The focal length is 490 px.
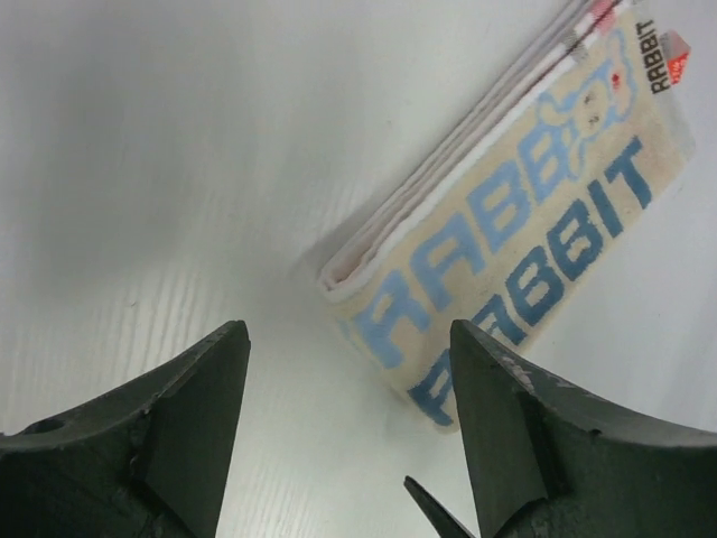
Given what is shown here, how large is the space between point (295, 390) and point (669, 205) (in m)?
0.332

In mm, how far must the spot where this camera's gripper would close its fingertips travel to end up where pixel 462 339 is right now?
41

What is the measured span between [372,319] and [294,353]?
0.121 feet

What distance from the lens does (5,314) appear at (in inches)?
5.41

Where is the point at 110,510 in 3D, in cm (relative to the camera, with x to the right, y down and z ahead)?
(-3.3, 3.2, 6.1)

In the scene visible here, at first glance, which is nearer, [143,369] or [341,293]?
[143,369]

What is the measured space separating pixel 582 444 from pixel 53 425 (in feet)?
0.255

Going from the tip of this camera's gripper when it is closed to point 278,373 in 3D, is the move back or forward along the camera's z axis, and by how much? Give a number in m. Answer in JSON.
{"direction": "forward", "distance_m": 0.051}

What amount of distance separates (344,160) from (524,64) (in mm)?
118

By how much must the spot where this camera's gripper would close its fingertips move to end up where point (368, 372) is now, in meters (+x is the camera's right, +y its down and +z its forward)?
(0.011, 0.031, 0.082)

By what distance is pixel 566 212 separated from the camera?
268mm

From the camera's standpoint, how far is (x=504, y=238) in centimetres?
24.2

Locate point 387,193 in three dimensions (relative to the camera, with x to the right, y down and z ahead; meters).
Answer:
(0.011, -0.033, 0.210)

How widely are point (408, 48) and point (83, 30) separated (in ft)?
0.396

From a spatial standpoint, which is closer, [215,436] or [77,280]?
[215,436]

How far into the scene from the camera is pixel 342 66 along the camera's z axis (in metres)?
0.181

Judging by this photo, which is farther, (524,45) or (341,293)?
(524,45)

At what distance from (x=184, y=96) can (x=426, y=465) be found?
0.767ft

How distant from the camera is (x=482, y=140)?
0.728ft

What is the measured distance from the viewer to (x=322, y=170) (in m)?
0.188

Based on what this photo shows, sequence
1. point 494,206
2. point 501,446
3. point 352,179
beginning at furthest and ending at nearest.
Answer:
point 494,206
point 352,179
point 501,446

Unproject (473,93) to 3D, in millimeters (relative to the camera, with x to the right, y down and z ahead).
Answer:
(53, -83, 225)

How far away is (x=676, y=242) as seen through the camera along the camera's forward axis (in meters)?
0.396

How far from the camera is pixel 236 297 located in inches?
7.08

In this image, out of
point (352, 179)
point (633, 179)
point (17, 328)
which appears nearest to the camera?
point (17, 328)

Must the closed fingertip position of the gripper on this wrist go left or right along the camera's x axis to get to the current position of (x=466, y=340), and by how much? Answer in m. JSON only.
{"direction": "right", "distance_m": 0.035}

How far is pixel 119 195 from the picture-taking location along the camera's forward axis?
0.148 m
